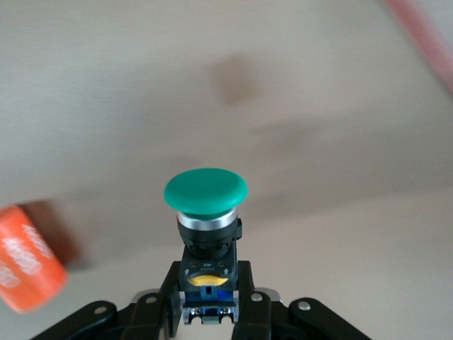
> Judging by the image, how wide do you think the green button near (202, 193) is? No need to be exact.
Looks like 0.04 meters.
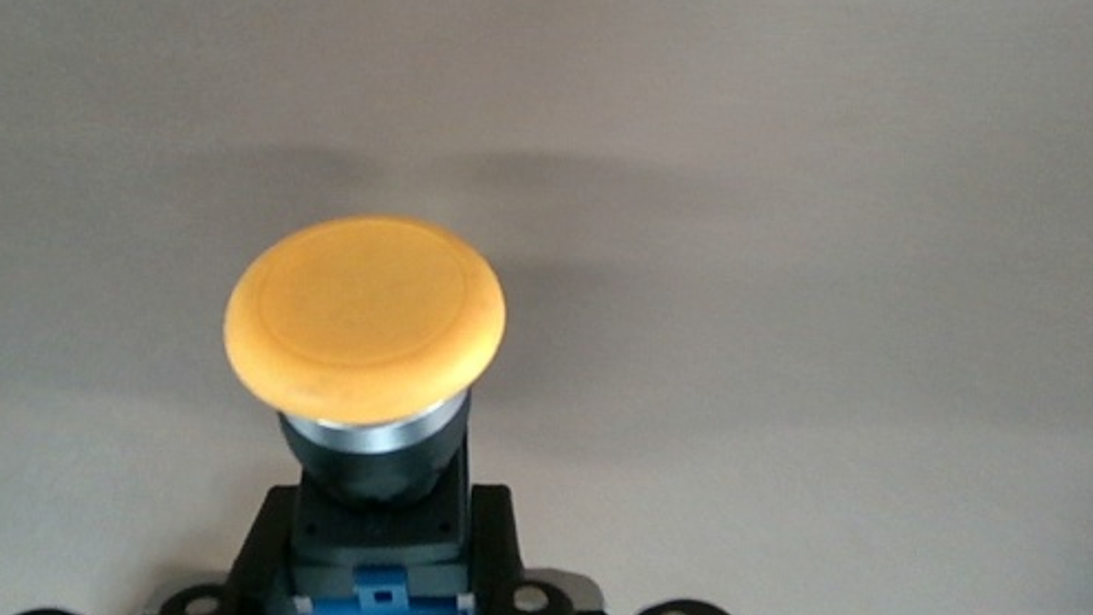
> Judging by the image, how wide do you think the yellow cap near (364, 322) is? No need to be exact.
Looks like 0.04 meters.
